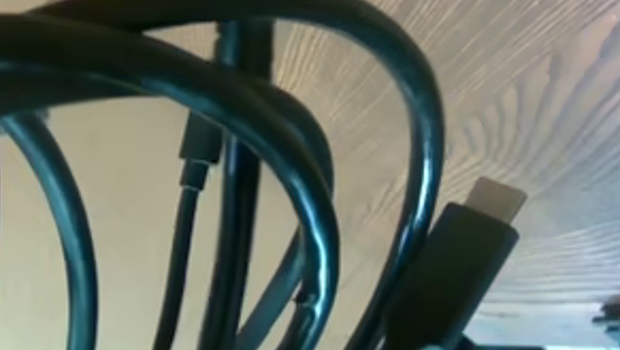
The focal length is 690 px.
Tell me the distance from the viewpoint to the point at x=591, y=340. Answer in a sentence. The depth is 74.4 centimeters.
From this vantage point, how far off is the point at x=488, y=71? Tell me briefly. Close to 49.6 centimeters.
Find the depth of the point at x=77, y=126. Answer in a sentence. Its depth is about 104.4 centimeters.
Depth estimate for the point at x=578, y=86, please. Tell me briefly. About 45.1 centimeters.
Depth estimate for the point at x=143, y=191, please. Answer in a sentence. I'd say 103.9 centimeters.
